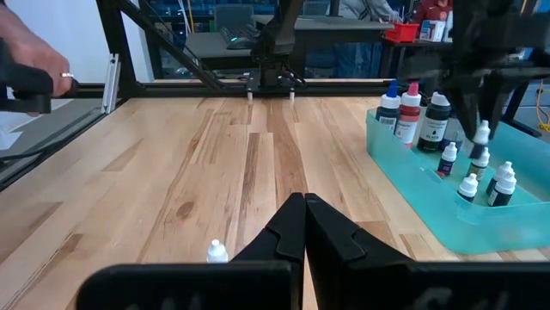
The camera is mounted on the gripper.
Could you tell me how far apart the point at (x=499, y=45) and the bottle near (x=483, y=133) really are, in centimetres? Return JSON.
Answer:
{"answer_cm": 10.2}
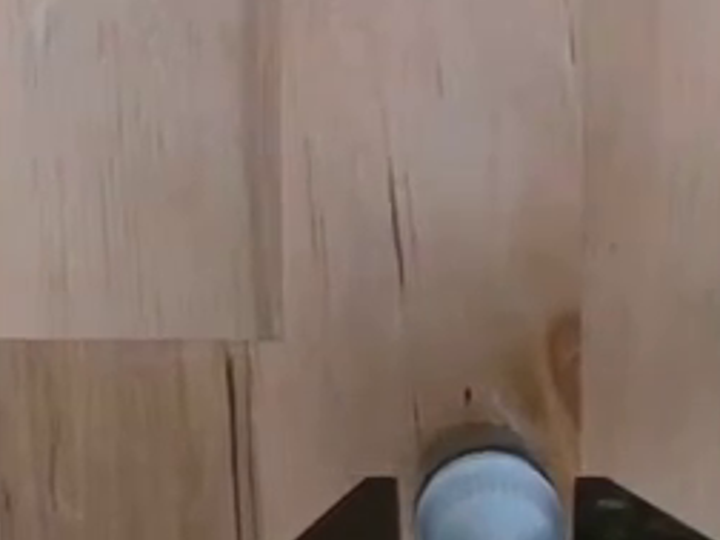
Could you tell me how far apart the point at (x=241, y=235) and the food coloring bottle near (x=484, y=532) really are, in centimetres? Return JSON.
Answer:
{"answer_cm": 6.2}
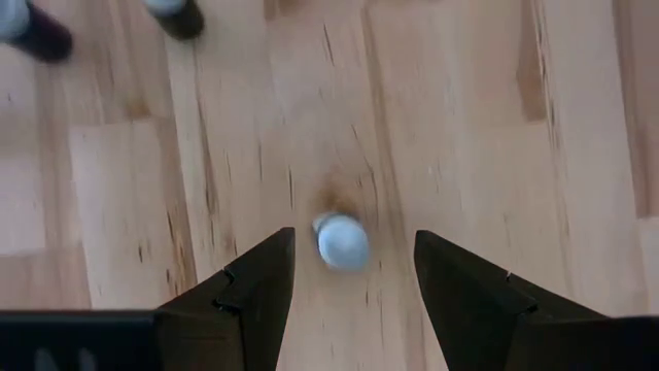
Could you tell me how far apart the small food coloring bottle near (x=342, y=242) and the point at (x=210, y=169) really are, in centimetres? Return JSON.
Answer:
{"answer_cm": 7.1}
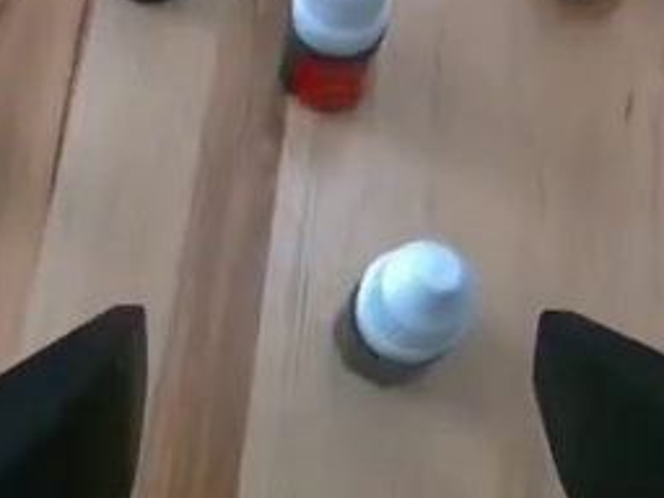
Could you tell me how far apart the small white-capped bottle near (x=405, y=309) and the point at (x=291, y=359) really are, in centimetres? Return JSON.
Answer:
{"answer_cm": 4.3}
